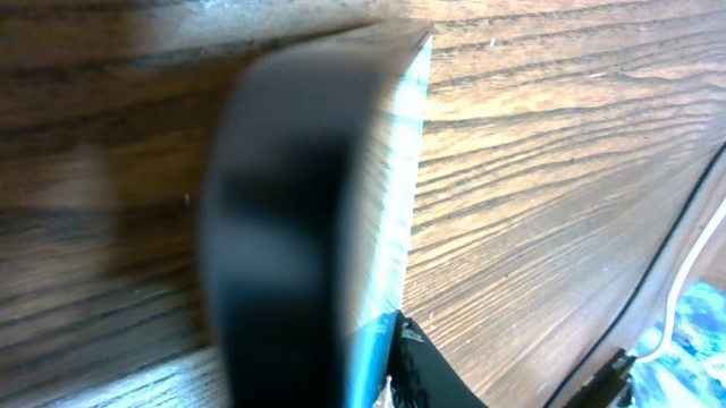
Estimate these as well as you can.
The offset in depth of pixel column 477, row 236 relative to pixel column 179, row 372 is 5.3 centimeters.
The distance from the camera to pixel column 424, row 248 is 12.0 centimeters.
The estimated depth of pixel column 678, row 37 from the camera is 16.8 centimeters.
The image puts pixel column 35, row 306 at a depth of 6.1 centimeters.
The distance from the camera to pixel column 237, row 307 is 7.9 centimeters.
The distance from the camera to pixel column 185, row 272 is 7.4 centimeters.
